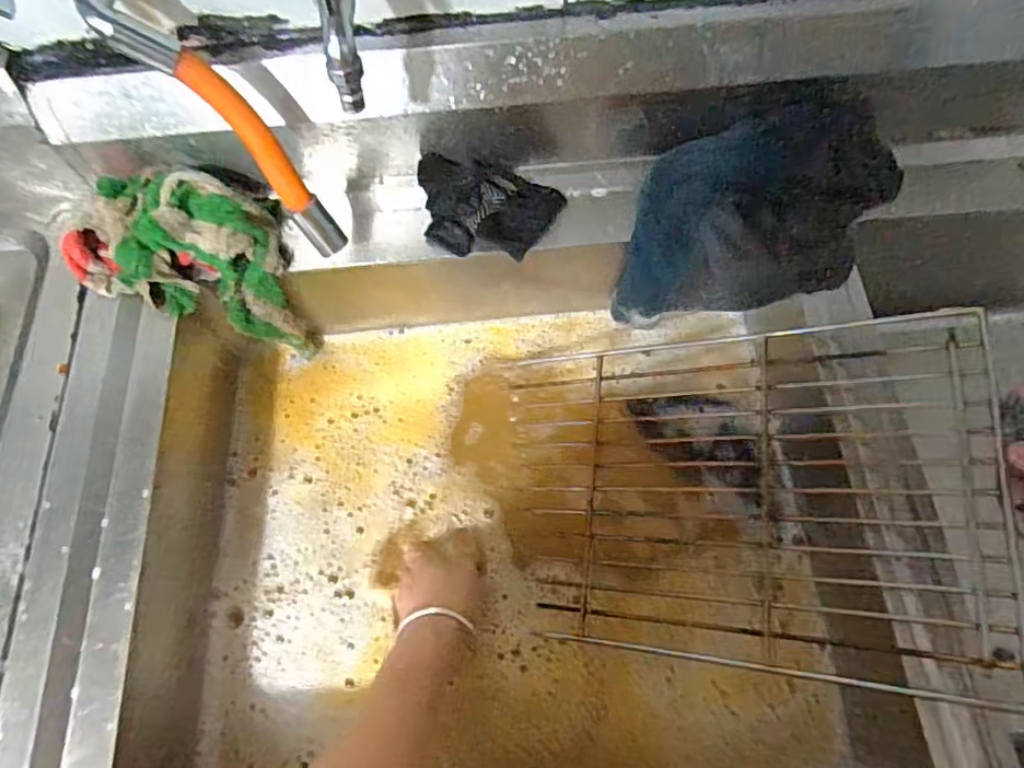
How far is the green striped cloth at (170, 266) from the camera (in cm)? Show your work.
Edges: (62, 256), (319, 333)
Physical span ≈ 23.7 cm
Apparent span = √((319 - 62)² + (333 - 256)²) = 268 px
Focal length ≈ 640 px
Distance = focal length · physical span / apparent span = 640 · 23.7 / 268 = 56.6 cm
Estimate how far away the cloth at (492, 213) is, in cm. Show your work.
Edges: (417, 181), (567, 204)
Physical span ≈ 12.6 cm
Apparent span = √((567 - 417)² + (204 - 181)²) = 152 px
Distance = focal length · physical span / apparent span = 640 · 12.6 / 152 = 53.1 cm
